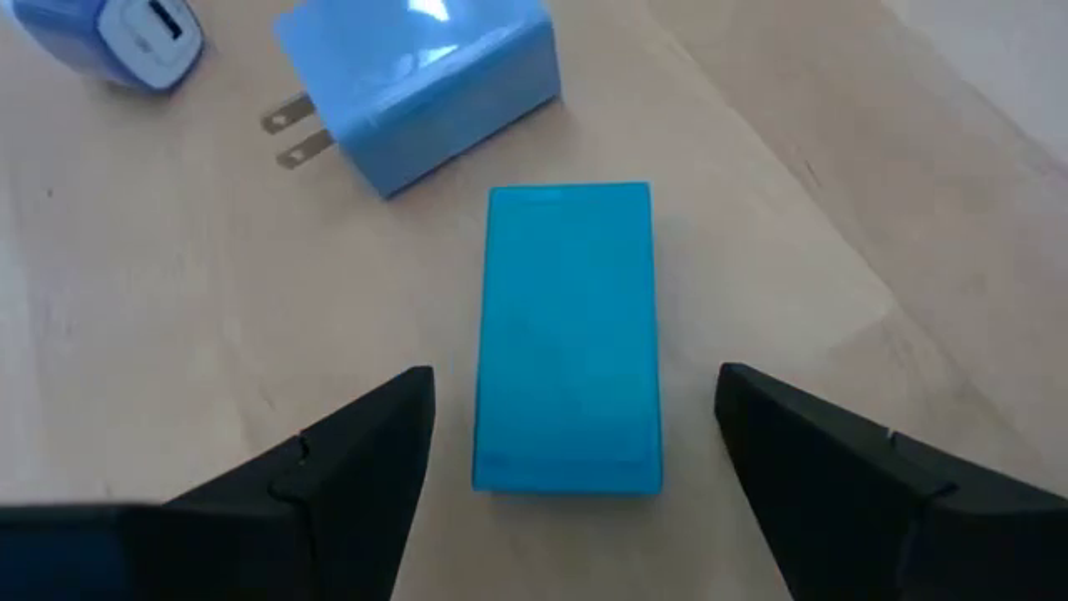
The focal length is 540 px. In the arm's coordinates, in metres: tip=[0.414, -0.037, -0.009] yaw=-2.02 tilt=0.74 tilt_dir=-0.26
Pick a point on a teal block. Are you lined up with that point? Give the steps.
Teal block: at (568, 343)
Spot straight below the gripper: (584, 391)
Offset right in the picture ~ -0.002 m
Offset up in the picture ~ 0.007 m
Picture right, in the arm's axes = (cos(yaw), sin(yaw)) = (cos(-2.02), sin(-2.02)) = (-0.434, -0.901)
Picture up, in the arm's axes = (-sin(yaw), cos(yaw)) = (0.901, -0.434)
Move = offset right * picture right + offset up * picture up = -0.002 * (-0.434, -0.901) + 0.007 * (0.901, -0.434) = (0.007, -0.001) m
Target = tip + move = (0.414, -0.037) + (0.007, -0.001) = (0.421, -0.038) m
Length of the move = sqrt(0.007**2 + (-0.001)**2) = 0.007 m
Lined up (within 0.02 m)? 0.007 < 0.02, so yes
